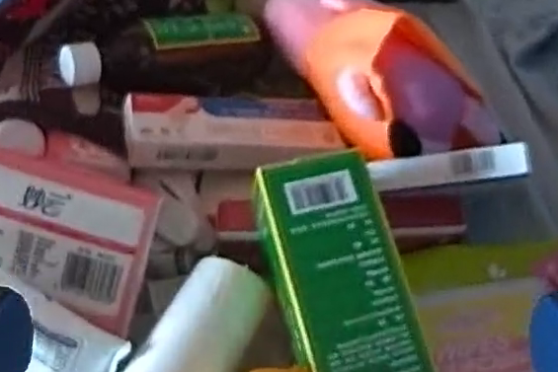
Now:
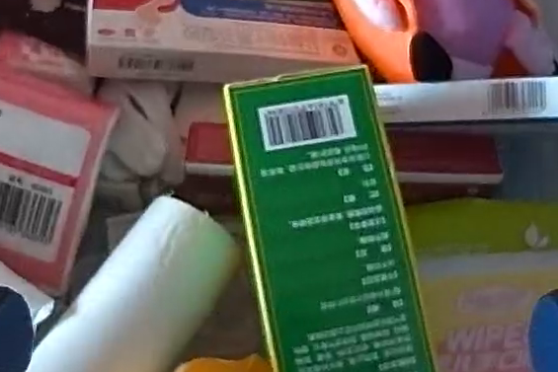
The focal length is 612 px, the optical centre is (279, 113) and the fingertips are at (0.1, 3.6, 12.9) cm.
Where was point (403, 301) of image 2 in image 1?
[403, 315]
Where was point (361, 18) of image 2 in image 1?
[349, 111]
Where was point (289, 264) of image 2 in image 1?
[317, 295]
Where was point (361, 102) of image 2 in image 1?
[359, 175]
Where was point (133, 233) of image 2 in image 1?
[188, 285]
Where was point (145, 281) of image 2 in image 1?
[203, 320]
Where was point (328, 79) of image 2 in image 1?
[330, 160]
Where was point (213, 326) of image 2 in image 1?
[255, 351]
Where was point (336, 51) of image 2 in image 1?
[326, 139]
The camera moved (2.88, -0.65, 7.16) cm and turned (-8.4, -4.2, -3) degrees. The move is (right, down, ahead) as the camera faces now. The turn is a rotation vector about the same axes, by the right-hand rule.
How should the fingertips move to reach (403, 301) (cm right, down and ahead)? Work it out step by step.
In image 1: (403, 315)
Lens distortion: noticeable, but triangulation still works here
Without the rotation = (403, 315) rotated by (8.4, 4.2, 3) degrees = (437, 229)
Shift in y = 229 - 301 = -72 px
Pixels from centre = 229 - 113 = 116 px
Depth = (focal length * move down - pixels from centre * move ahead) / shift = (612 * (-0.65) - 116 * 7.16) / (-72) = (-397.8 - 830.56) / (-72) = -1228.36 / (-72) = 17.1 cm
Right of the camera ~ 3.6 cm
Down from the camera ~ 5.5 cm
From the fingertips = (right, down, depth) - fingertips = (3.6, 5.5, 17.1) - (0.1, 3.6, 12.9) = (3.5, 1.9, 4.2) cm
Between the fingers? no
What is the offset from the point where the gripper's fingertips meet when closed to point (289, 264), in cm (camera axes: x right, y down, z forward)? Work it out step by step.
In image 1: (317, 295)
Lens distortion: small
Without the rotation = (317, 295) rotated by (8.4, 4.2, 3) degrees = (353, 204)
Shift in x = 353 - 289 = 64 px
Pixels from centre = 353 - 279 = 74 px
Depth = (focal length * move right - pixels from centre * move ahead) / shift = (612 * 2.88 - 74 * 7.16) / 64 = (1762.56 - 529.84) / 64 = 1232.72 / 64 = 19.3 cm
Right of the camera ~ 0.3 cm
Down from the camera ~ 4.9 cm
From the fingertips = (right, down, depth) - fingertips = (0.3, 4.9, 19.3) - (0.1, 3.6, 12.9) = (0.2, 1.3, 6.4) cm
Between the fingers? no
